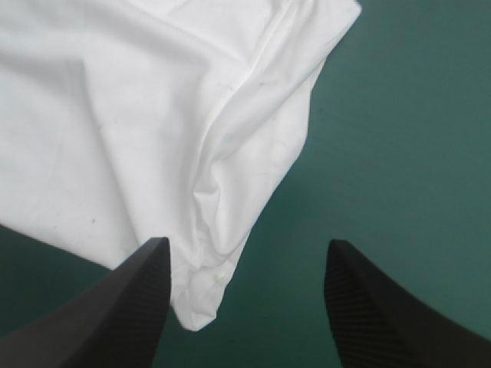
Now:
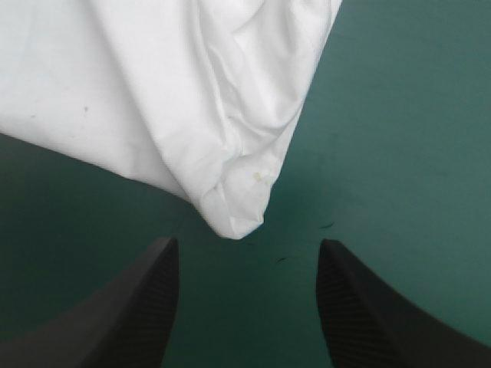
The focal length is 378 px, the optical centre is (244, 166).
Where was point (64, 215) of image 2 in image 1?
[73, 297]
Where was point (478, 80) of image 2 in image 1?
[382, 215]
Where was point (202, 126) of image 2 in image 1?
[178, 237]
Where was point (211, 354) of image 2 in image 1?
out of view
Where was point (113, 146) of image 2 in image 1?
[113, 251]
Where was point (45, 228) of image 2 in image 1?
[59, 306]
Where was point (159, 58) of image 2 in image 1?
[150, 188]
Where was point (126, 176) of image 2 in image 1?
hidden
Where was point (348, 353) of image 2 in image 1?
on the gripper
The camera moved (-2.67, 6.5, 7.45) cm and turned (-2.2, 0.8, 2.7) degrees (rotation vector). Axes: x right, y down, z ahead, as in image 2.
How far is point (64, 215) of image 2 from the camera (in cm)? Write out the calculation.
Match in image 1: (73, 297)
Lens distortion: small
Corrected for the turn = (73, 297) rotated by (2.2, -0.8, -2.7) degrees = (75, 290)
Shift in y = 290 − 215 = 75 px
Pixels from centre = 290 − 166 = 124 px
Depth = (focal length × move down − pixels from centre × move ahead) ÷ shift = (378 × 6.5 − 124 × 7.45) ÷ 75 = (2457 − 923.8) ÷ 75 = 1533.2 ÷ 75 = 20.4 cm
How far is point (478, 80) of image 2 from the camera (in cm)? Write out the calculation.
Match in image 1: (382, 215)
Lens distortion: small
Corrected for the turn = (382, 215) rotated by (2.2, -0.8, -2.7) degrees = (377, 194)
Shift in y = 194 − 80 = 114 px
Pixels from centre = 194 − 166 = 28 px
Depth = (focal length × move down − pixels from centre × move ahead) ÷ shift = (378 × 6.5 − 28 × 7.45) ÷ 114 = (2457 − 208.6) ÷ 114 = 2248.4 ÷ 114 = 19.7 cm
